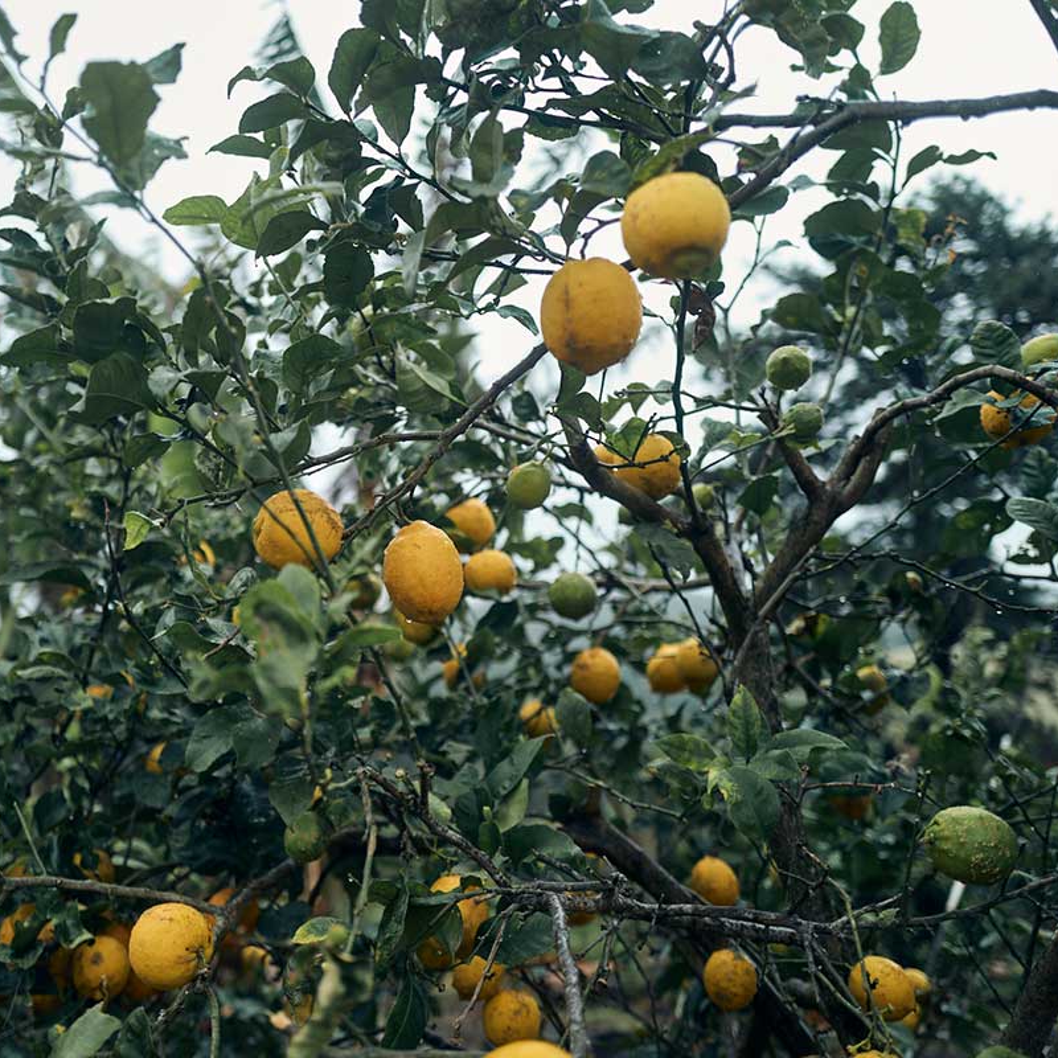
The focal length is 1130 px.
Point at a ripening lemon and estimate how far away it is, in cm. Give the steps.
Location: (591, 315)
Endpoints: (583, 372), (599, 257)
Span in the image = √((599 - 583)² + (372 - 257)²) = 116 px
Real span ≈ 8.0 cm
Distance = focal length · real span / span in the image = 1130 · 8.0 / 116 = 77.9 cm
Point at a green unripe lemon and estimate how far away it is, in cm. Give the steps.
Location: (970, 845)
Endpoints: (926, 828), (1013, 860)
Span in the image = √((1013 - 926)² + (860 - 828)²) = 93 px
Real span ≈ 7.7 cm
Distance = focal length · real span / span in the image = 1130 · 7.7 / 93 = 93.6 cm
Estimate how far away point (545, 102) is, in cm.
87.8
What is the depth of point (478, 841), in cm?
96.5
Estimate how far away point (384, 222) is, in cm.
89.7
